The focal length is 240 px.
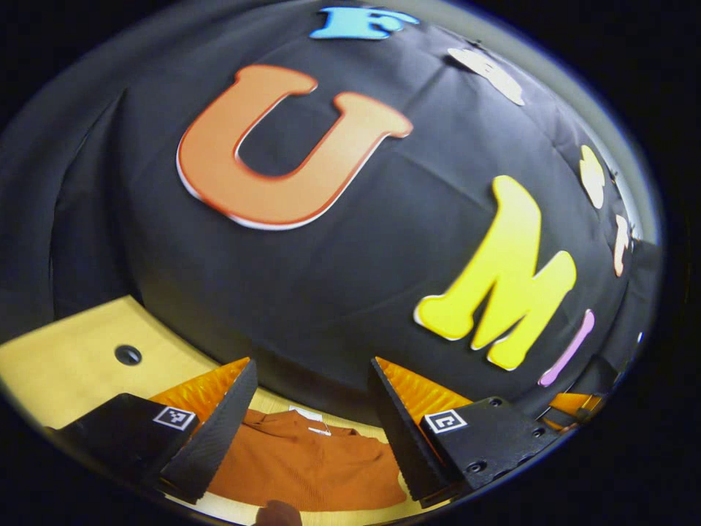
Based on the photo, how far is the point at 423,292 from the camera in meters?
0.31

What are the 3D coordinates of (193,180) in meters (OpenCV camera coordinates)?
(-0.221, -0.139, 0.260)

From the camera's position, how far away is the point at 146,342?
0.30 metres

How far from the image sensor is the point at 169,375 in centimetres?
27.9

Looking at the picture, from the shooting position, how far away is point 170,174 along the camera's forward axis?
25.7 centimetres

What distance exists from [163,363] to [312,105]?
0.57m

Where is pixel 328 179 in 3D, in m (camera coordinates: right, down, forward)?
(-0.025, -0.123, 0.284)

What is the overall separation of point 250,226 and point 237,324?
172 mm

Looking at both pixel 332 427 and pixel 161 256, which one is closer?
pixel 161 256

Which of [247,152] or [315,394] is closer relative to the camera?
[247,152]

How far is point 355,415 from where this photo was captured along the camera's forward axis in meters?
0.42

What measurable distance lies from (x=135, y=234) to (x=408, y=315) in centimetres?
47.8

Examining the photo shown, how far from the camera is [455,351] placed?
34.2 cm

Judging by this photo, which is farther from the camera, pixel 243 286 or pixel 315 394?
pixel 315 394

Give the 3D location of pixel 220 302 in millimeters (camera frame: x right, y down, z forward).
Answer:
(-193, 66, 304)

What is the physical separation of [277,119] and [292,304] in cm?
30.8

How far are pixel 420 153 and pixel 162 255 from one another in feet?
1.43

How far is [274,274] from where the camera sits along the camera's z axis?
298 mm

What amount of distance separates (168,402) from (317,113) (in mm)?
390

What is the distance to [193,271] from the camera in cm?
29.1

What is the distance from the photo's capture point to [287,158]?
10.90 inches
